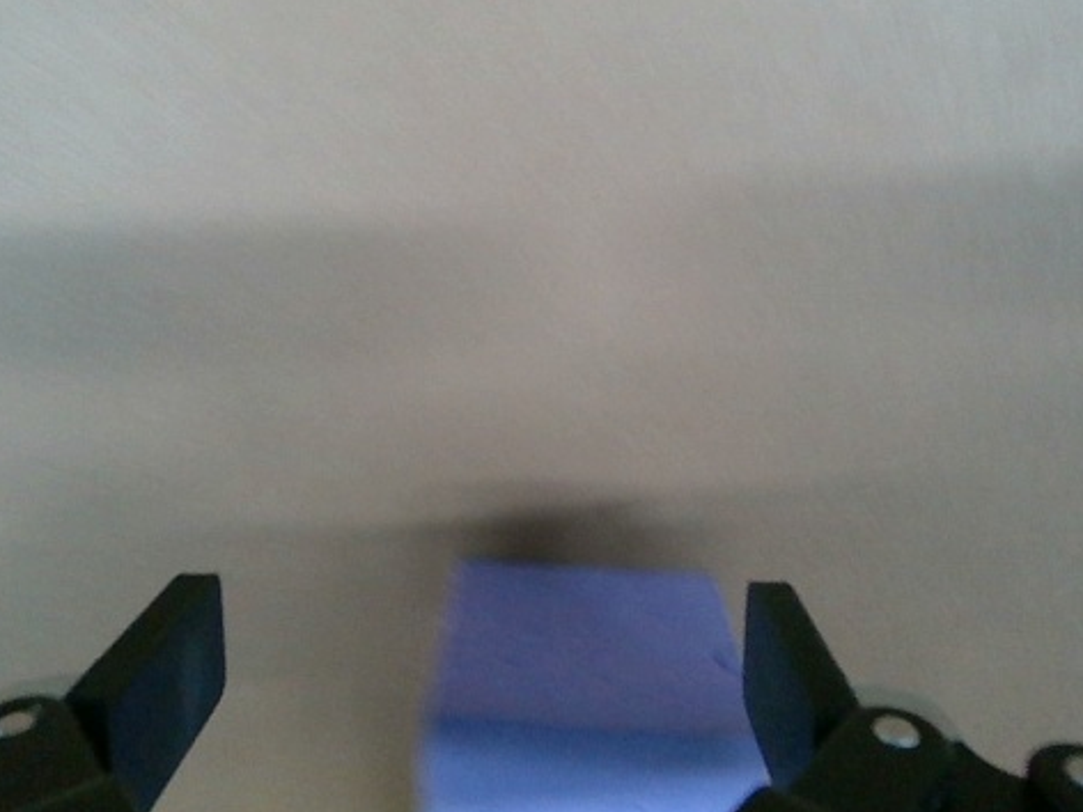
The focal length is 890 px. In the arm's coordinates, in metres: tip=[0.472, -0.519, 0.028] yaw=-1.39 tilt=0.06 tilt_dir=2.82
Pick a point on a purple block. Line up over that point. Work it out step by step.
Purple block: at (581, 684)
Spot straight below the gripper: (501, 541)
Offset right in the picture ~ 0.018 m
Offset up in the picture ~ -0.008 m
Picture right, in the arm's axes = (cos(yaw), sin(yaw)) = (cos(-1.39), sin(-1.39)) = (0.180, -0.984)
Picture up, in the arm's axes = (-sin(yaw), cos(yaw)) = (0.984, 0.180)
Move = offset right * picture right + offset up * picture up = 0.018 * (0.180, -0.984) + (-0.008) * (0.984, 0.180) = (-0.005, -0.019) m
New position = tip + move = (0.472, -0.519) + (-0.005, -0.019) = (0.467, -0.538) m
Distance to move = sqrt((-0.005)**2 + (-0.019)**2) = 0.01965 m
Lined up before the move (within 0.02 m)? 0.01965 < 0.02, so yes
